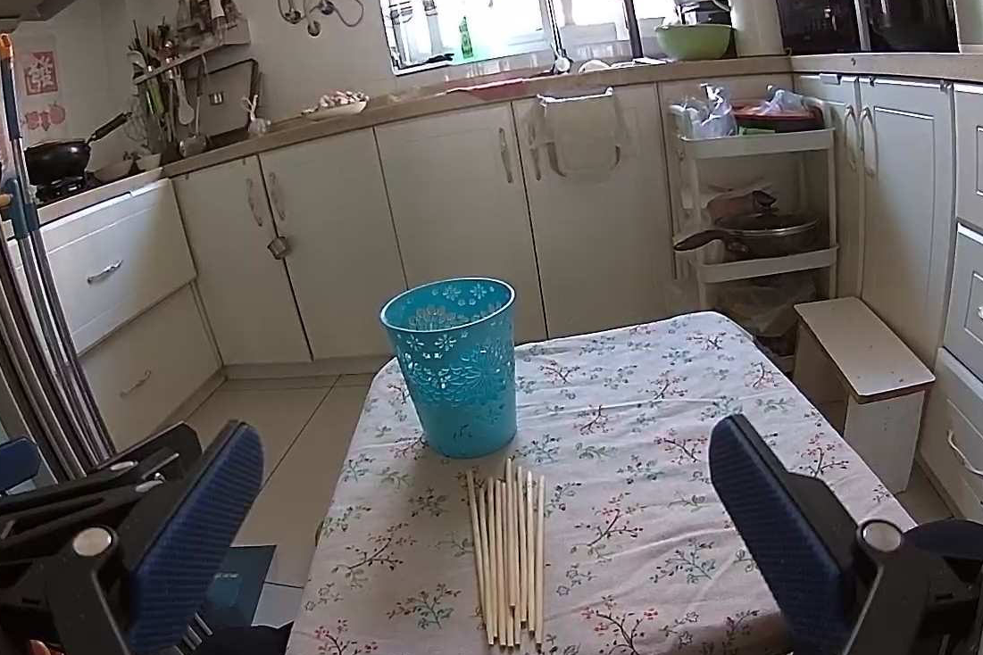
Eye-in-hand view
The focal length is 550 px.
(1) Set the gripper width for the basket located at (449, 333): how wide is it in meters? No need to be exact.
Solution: 0.11
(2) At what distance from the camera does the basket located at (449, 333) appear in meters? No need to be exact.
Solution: 0.49
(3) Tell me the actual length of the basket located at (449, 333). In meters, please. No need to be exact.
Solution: 0.19
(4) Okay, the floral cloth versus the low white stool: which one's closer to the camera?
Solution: floral cloth
